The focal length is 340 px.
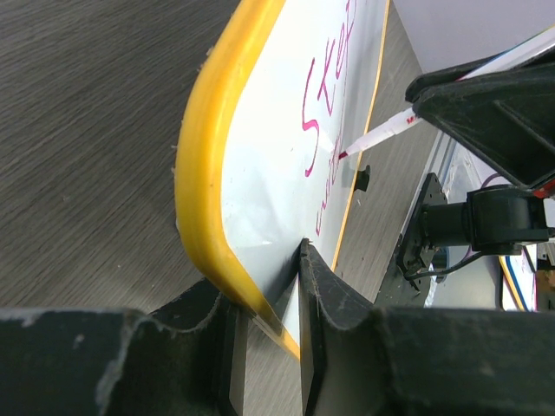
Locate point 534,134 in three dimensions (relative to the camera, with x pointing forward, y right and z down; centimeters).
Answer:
(16.6, 12.6, -3.7)

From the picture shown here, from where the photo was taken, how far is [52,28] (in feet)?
0.640

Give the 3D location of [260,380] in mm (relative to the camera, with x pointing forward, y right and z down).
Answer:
(270, -14, 135)

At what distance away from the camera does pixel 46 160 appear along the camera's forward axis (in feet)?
0.608

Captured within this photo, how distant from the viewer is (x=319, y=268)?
0.111 metres

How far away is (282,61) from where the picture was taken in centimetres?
9.1

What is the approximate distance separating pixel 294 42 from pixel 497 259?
862 millimetres

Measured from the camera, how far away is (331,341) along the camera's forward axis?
6.2cm

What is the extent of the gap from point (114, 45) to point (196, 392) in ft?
0.755

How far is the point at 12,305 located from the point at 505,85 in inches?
10.18

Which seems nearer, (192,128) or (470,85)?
(192,128)

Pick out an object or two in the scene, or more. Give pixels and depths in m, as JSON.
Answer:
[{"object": "whiteboard", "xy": [277, 113], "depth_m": 0.095}]

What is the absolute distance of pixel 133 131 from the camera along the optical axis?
222mm

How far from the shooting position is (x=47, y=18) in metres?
0.194

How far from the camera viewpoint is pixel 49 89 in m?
0.190

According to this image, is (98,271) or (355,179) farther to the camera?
(355,179)

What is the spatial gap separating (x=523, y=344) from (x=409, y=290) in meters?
0.467

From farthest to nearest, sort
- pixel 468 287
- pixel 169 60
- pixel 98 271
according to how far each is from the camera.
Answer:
pixel 468 287 > pixel 169 60 > pixel 98 271
